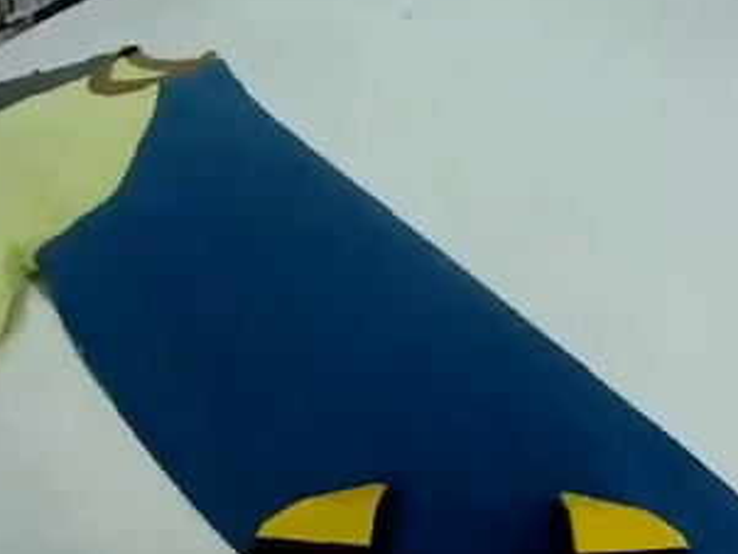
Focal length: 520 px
<question>I'd like the distance from the camera to the collar near [131, 69].</question>
<answer>367 mm</answer>
<question>i need the depth for the blue sleeve near [359, 359]</question>
<answer>156 mm</answer>
<question>How far off is the point at [697, 160] from whoever took this picture?</question>
<answer>219 mm</answer>
<question>Please determine whether the point at [628, 15] is closer to the camera than the point at [704, 246].</question>
<answer>no</answer>
<question>Find the real distance, not the image one, between the blue sleeve near [359, 359] and the collar near [131, 69].</question>
<answer>344 mm</answer>
